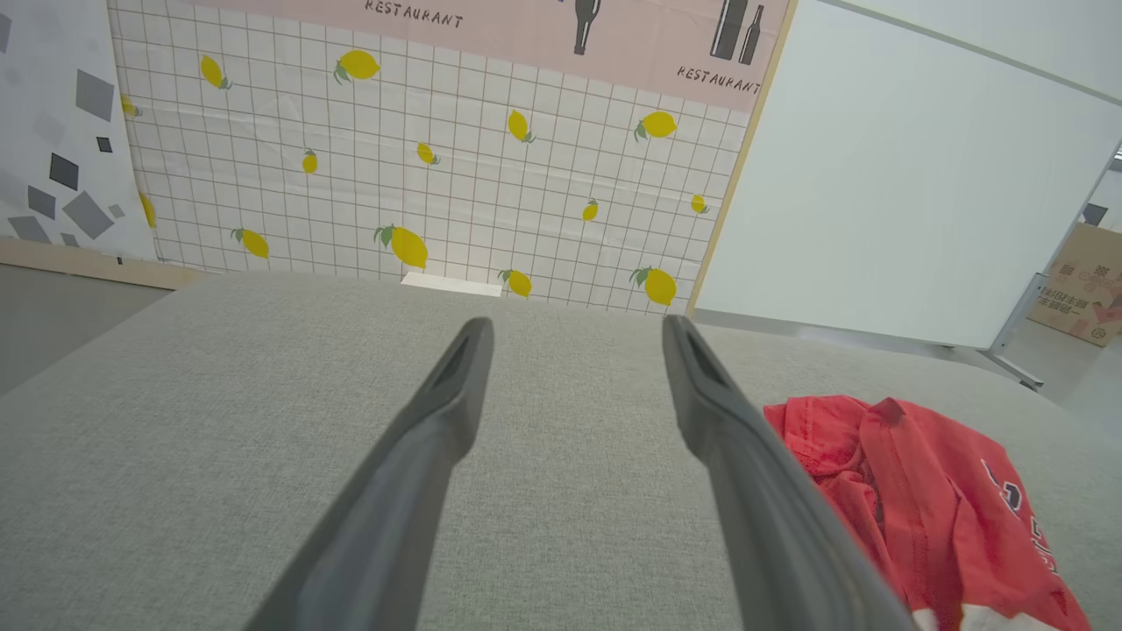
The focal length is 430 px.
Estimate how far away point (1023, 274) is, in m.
1.224
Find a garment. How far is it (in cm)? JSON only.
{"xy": [920, 500], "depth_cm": 22.0}
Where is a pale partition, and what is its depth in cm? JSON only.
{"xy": [904, 176], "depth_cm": 107.5}
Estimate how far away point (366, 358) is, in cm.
34.0
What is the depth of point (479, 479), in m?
0.257
